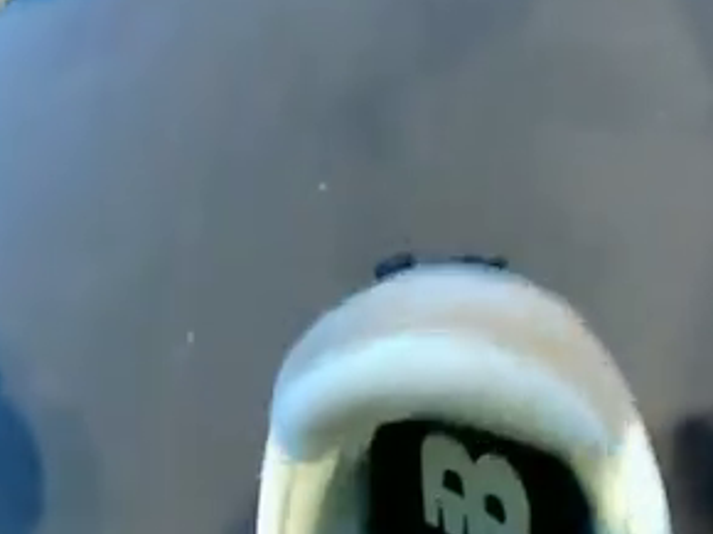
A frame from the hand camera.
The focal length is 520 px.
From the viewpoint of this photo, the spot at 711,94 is 18.1 centimetres away.
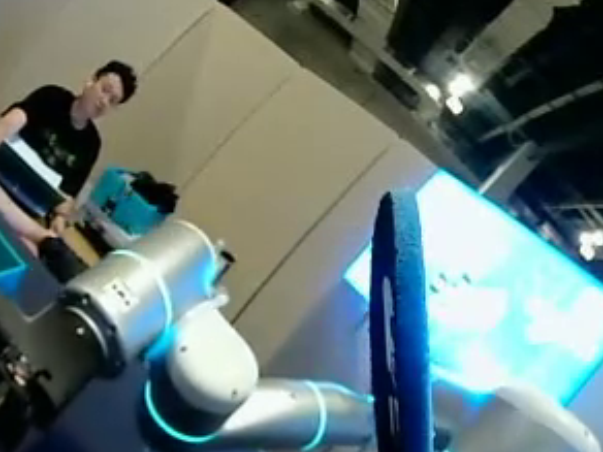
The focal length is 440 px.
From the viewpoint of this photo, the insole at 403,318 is 8.3 centimetres away.
